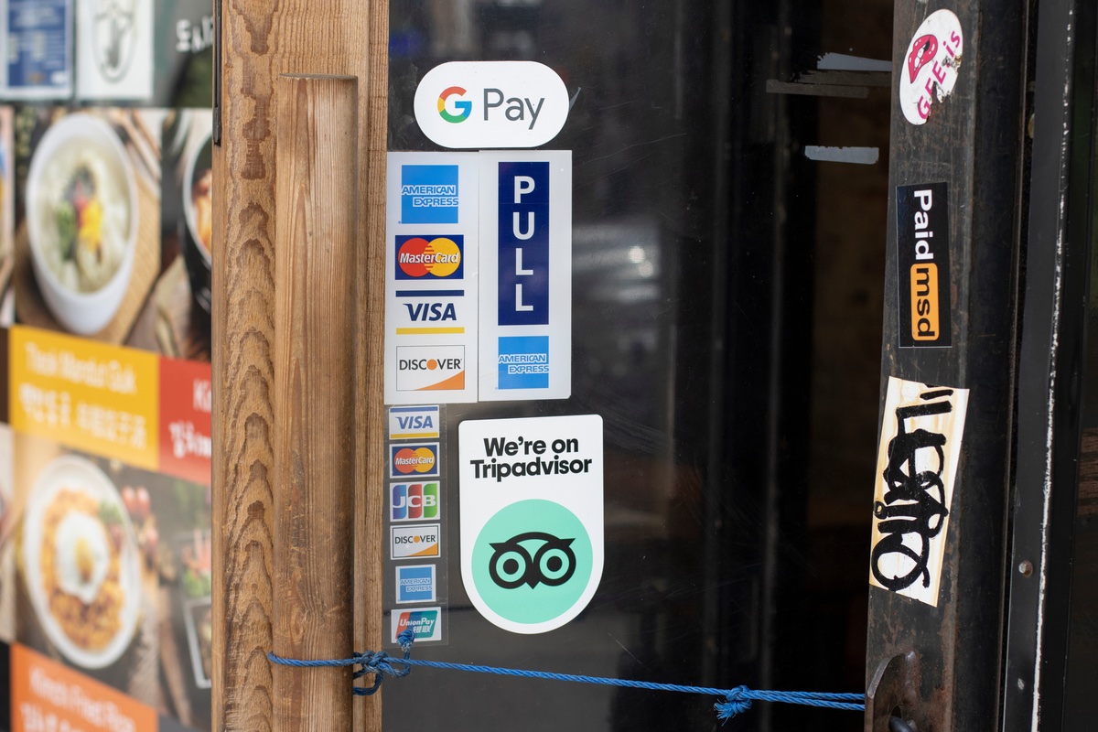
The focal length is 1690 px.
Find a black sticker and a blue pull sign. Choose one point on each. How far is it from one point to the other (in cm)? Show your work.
Black sticker: at (922, 264), depth ≈ 99.2 cm
Blue pull sign: at (523, 243), depth ≈ 119.3 cm
Offset in the image plane ≈ 23.8 cm
Depth offset = 119.3 - 99.2 = 20.1 cm
Total distance = √(offset in the image plane² + depth offset²) = √(23.8² + 20.1²) = 31.2 cm
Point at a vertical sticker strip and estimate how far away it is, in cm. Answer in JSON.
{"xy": [432, 278], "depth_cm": 117.9}
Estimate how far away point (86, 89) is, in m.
1.660
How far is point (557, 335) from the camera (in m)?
1.206
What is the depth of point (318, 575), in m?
1.058
